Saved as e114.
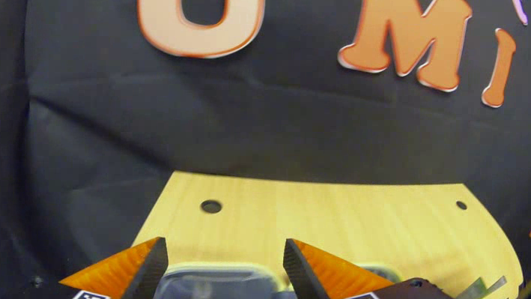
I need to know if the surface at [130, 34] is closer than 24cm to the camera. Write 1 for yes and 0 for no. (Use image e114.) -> 0
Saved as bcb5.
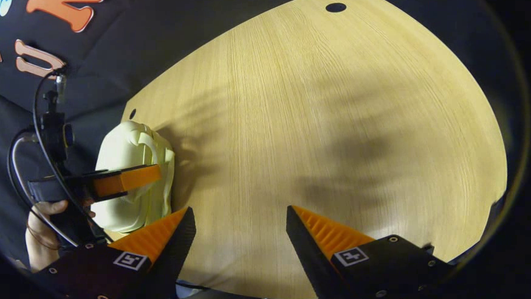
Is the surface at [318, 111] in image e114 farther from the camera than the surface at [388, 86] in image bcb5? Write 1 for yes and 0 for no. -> 1
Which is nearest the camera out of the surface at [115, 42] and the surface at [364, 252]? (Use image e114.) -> surface at [115, 42]
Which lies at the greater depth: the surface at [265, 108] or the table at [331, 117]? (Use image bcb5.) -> surface at [265, 108]
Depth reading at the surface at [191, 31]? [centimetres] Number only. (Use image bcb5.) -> 46.4
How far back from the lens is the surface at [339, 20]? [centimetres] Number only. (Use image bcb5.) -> 34.0
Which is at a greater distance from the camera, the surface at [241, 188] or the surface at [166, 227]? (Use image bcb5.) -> surface at [241, 188]
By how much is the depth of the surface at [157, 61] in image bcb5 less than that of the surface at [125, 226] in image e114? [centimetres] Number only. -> 10.0
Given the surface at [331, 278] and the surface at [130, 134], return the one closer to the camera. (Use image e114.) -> surface at [331, 278]
